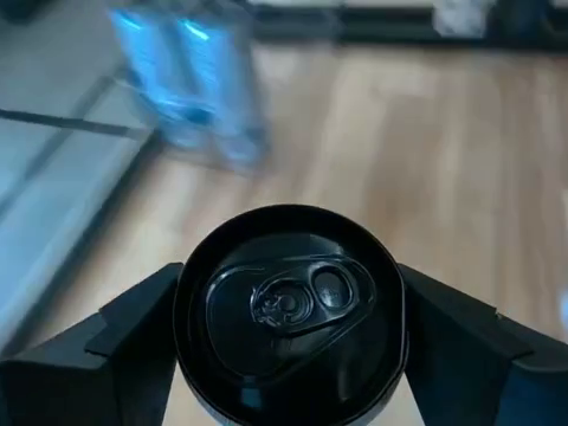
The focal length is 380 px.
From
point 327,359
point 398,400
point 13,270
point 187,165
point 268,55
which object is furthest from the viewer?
point 13,270

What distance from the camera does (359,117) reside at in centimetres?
43.2

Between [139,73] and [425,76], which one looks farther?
[425,76]

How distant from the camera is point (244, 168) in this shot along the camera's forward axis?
409mm

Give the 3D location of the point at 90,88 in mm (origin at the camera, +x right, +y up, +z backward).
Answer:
(-1113, 719, -2123)

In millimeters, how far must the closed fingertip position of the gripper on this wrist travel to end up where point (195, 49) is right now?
273

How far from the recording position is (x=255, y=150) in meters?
0.403

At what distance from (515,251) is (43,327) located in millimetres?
407

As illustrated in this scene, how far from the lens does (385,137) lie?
0.410m

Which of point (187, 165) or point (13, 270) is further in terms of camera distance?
point (13, 270)

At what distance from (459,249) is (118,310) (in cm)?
31.1

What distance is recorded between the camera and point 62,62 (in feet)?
7.684

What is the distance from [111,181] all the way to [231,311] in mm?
361

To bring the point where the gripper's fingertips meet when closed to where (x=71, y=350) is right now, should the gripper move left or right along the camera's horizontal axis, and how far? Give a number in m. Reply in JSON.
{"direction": "left", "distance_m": 0.035}

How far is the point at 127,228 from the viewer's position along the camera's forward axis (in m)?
0.380

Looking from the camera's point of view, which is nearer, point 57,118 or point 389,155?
point 389,155

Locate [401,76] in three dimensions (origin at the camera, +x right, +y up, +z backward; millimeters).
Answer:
(138, 161, -464)

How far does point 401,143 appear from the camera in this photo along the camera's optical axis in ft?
1.319

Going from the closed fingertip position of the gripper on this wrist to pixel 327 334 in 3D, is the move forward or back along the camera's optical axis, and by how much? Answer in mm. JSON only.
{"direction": "back", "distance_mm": 25}

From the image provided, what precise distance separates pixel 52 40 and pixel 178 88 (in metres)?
2.844

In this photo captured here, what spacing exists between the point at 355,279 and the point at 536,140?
0.379 m

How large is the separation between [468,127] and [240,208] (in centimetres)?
24.6

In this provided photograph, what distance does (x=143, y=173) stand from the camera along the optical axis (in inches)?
16.66

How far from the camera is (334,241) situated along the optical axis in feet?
0.318

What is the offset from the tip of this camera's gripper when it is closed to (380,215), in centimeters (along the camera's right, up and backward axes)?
(8.5, 1.7, -24.5)

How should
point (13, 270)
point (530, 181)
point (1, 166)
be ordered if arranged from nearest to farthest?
point (530, 181)
point (13, 270)
point (1, 166)

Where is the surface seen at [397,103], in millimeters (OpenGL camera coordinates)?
(125, 122, -438)
